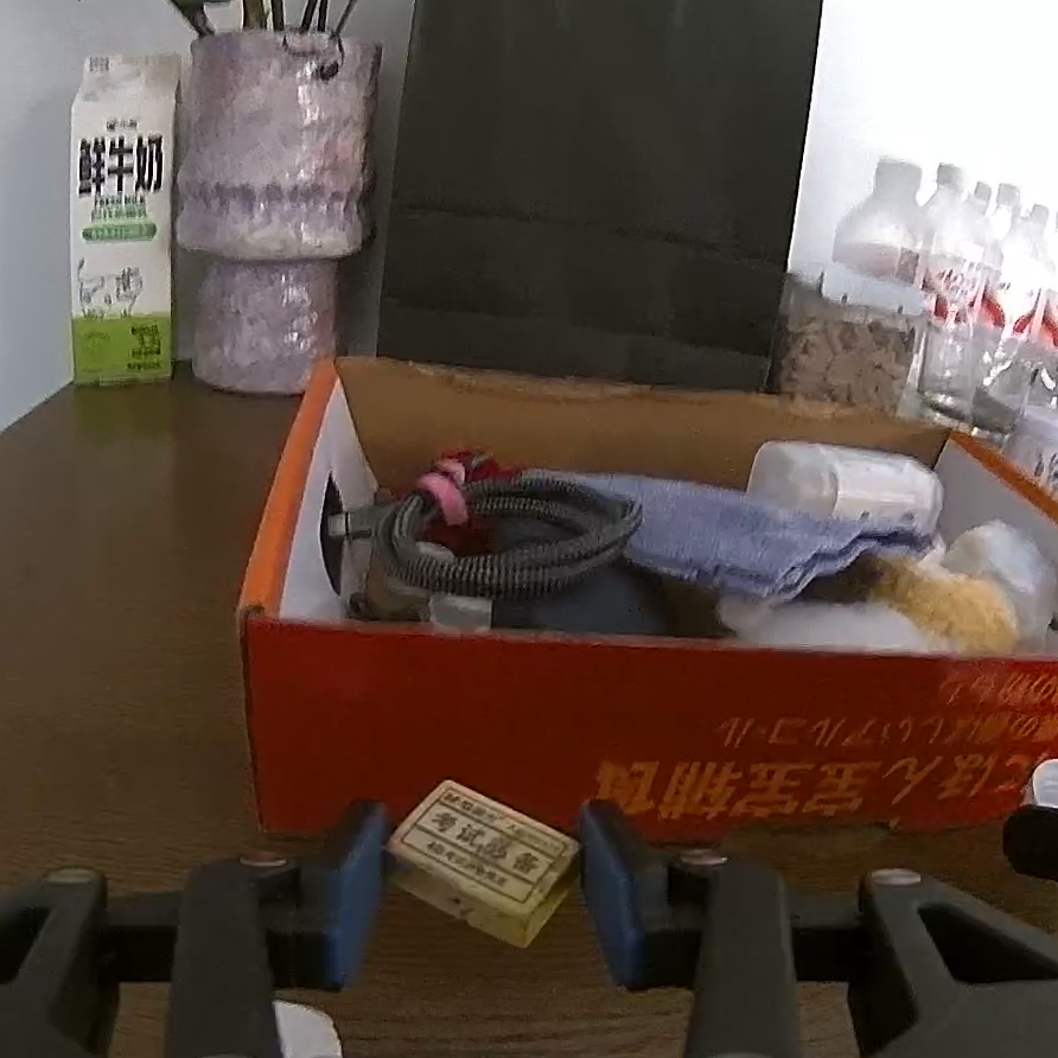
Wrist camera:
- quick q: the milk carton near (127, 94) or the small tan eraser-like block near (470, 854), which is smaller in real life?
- the small tan eraser-like block
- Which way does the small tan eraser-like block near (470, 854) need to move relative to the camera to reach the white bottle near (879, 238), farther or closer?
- farther
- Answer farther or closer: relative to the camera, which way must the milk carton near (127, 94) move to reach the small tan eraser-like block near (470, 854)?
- closer
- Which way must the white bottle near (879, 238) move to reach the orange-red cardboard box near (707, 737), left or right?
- left
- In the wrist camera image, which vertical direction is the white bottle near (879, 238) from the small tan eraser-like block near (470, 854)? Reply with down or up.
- up
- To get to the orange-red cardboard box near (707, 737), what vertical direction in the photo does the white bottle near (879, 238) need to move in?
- down
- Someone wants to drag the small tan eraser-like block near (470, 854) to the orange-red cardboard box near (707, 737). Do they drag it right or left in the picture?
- right
